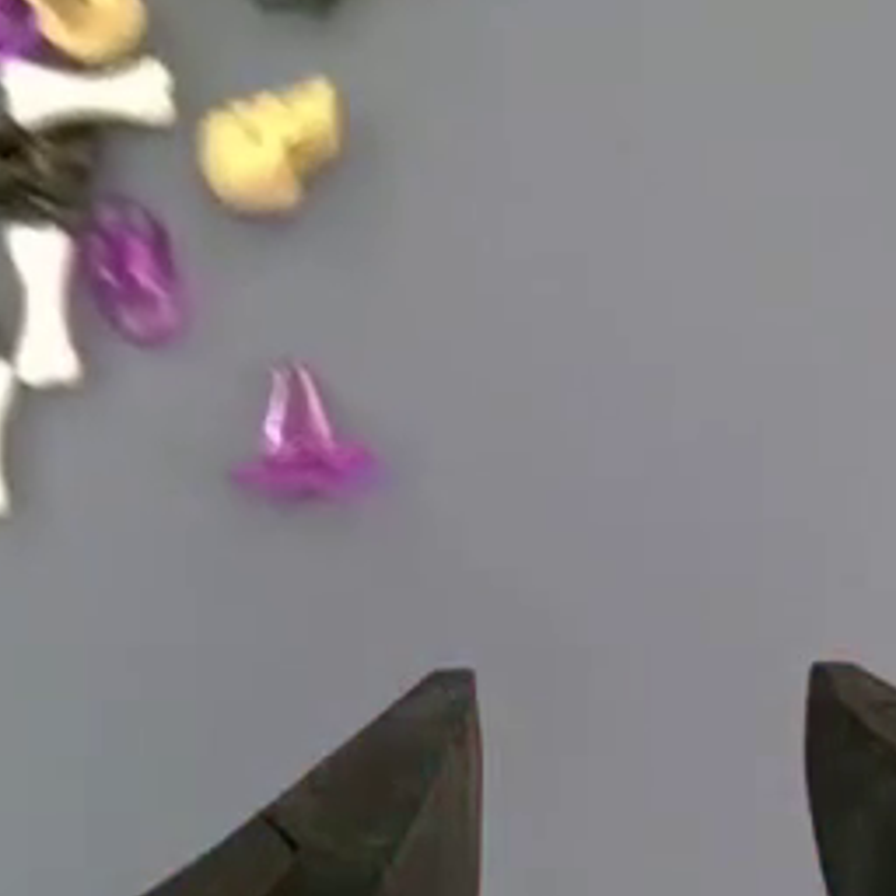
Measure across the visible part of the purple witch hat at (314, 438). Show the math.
True size: about 1.8 cm
Opposite edges: (265, 421), (371, 458)
Size in pixels = sqrt((371 - 265)^2 + (458 - 421)^2) = 112 px
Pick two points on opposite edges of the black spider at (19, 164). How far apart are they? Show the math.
True size: about 1.4 cm
Opposite edges: (15, 217), (22, 127)
Size in pixels = sqrt((22 - 15)^2 + (217 - 127)^2) = 90 px
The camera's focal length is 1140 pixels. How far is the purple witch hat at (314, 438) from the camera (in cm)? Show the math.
Depth = focal length * true size / size in pixels = 1140 * 1.8 / 112 = 18.3 cm
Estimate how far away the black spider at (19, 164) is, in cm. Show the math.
Depth = focal length * true size / size in pixels = 1140 * 1.4 / 90 = 17.7 cm
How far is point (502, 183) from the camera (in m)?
0.19
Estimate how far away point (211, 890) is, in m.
0.07
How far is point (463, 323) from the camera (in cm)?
18.9
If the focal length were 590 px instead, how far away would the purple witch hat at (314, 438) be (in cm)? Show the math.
Depth = focal length * true size / size in pixels = 590 * 1.8 / 112 = 9.5 cm
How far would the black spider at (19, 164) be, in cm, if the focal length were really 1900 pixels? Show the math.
Depth = focal length * true size / size in pixels = 1900 * 1.4 / 90 = 29.6 cm
